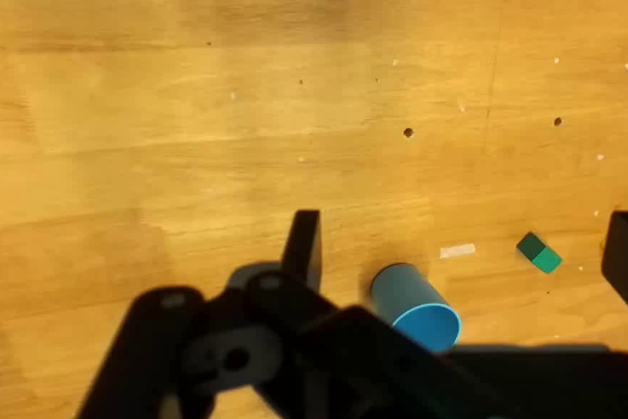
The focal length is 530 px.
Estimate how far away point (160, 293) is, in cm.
10.5
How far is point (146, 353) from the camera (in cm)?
9.1
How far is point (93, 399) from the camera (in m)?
0.08
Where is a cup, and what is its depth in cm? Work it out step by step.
Location: (403, 291)
Endpoints: (375, 274), (458, 338)
Size in the image = √((458 - 375)² + (338 - 274)²) = 105 px
Real size ≈ 10.4 cm
Distance = focal length · real size / size in the image = 530 · 10.4 / 105 = 52.5 cm
